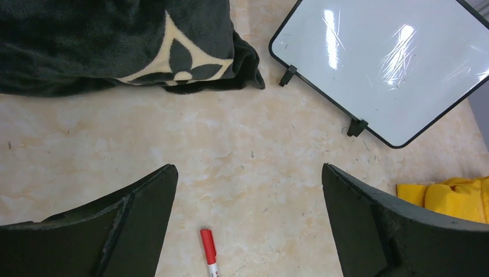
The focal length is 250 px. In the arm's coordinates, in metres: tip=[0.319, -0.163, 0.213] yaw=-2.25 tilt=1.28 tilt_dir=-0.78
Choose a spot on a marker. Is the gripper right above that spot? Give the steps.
Marker: at (206, 233)
Spot straight below the gripper: (198, 209)
Offset right in the picture ≈ 0.011 m
Offset up in the picture ≈ -0.030 m
Picture right, in the arm's axes = (cos(yaw), sin(yaw)) = (cos(-2.25), sin(-2.25)) = (-0.628, -0.778)
Picture up, in the arm's axes = (-sin(yaw), cos(yaw)) = (0.778, -0.628)
Move = offset right × picture right + offset up × picture up = 0.011 × (-0.628, -0.778) + (-0.030) × (0.778, -0.628) = (-0.030, 0.010) m
Target = tip + move = (0.319, -0.163) + (-0.030, 0.010) = (0.289, -0.153) m
Distance to move = √((-0.030)² + 0.010²) = 0.032 m
Lined up (within 0.02 m)? 0.032 ≥ 0.02, so no
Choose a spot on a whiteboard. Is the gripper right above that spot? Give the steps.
Whiteboard: at (391, 55)
Spot straight below the gripper: (198, 209)
Offset right in the picture ≈ 0.257 m
Offset up in the picture ≈ 0.223 m
Picture right, in the arm's axes = (cos(yaw), sin(yaw)) = (cos(-2.25), sin(-2.25)) = (-0.628, -0.778)
Picture up, in the arm's axes = (-sin(yaw), cos(yaw)) = (0.778, -0.628)
Move = offset right × picture right + offset up × picture up = 0.257 × (-0.628, -0.778) + 0.223 × (0.778, -0.628) = (0.012, -0.340) m
Target = tip + move = (0.319, -0.163) + (0.012, -0.340) = (0.331, -0.503) m
Distance to move = √(0.012² + (-0.340)²) = 0.340 m
Lined up (within 0.02 m)? 0.340 ≥ 0.02, so no
